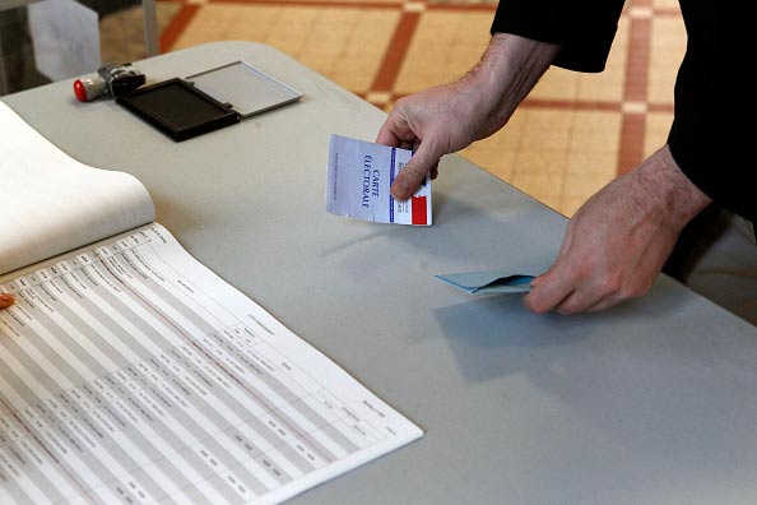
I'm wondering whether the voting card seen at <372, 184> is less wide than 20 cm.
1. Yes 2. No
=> 1.
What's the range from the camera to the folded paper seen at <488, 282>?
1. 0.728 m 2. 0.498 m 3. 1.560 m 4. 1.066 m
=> 3.
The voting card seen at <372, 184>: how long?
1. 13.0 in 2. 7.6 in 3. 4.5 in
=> 3.
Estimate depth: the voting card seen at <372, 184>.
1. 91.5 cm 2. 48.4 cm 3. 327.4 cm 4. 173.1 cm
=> 4.
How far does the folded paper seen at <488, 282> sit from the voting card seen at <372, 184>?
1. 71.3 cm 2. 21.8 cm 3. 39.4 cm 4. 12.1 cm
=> 2.
